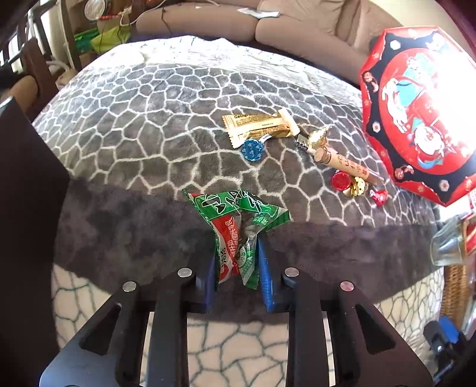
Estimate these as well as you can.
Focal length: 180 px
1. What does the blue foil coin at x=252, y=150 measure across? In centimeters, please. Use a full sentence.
To fit around the blue foil coin at x=252, y=150, the fingers should spread 2.4 cm.
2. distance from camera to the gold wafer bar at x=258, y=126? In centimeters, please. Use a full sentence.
The distance between the lens and the gold wafer bar at x=258, y=126 is 18.5 cm.
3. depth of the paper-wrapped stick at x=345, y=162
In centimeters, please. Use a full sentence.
In camera coordinates, the paper-wrapped stick at x=345, y=162 has a depth of 17.2 cm.
